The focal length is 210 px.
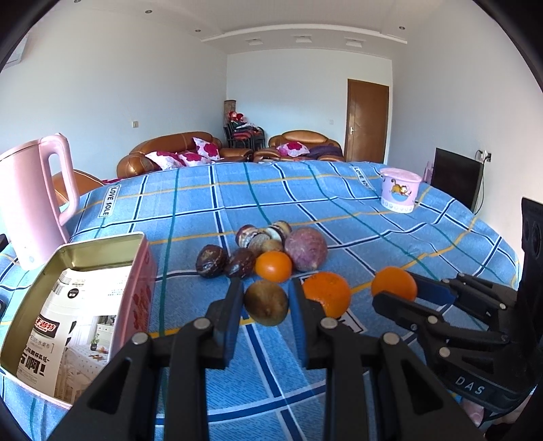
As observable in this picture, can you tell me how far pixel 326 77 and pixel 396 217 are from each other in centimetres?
433.3

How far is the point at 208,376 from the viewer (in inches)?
4.68

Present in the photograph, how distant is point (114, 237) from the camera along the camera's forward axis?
0.663 ft

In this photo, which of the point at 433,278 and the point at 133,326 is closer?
the point at 133,326

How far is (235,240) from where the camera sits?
0.287 meters

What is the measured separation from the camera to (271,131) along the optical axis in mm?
4025

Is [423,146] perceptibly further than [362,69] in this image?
No

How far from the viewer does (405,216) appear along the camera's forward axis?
373 millimetres

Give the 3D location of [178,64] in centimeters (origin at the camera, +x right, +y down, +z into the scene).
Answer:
(-143.1, -274.4, 232.8)

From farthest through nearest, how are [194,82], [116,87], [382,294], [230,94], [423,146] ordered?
[230,94] > [194,82] > [423,146] > [116,87] > [382,294]

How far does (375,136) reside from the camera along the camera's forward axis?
353.4 cm

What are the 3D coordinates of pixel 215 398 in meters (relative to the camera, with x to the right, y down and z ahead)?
(-0.034, 0.113, 0.105)

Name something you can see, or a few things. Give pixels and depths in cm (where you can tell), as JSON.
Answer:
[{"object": "open tin", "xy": [102, 261], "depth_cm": 21.0}, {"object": "pink kettle", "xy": [31, 204]}, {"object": "small brown fruit", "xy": [266, 307], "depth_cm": 11.0}, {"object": "blue checked cloth", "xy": [339, 210], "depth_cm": 38.0}, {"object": "lidded pink tub", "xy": [400, 192], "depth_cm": 37.3}]

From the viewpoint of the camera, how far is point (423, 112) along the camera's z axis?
222.1 centimetres

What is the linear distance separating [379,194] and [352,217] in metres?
0.195

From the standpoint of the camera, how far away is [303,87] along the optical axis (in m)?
3.446

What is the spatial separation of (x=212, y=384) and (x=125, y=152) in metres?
2.828

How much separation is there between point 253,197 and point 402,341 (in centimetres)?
36.8
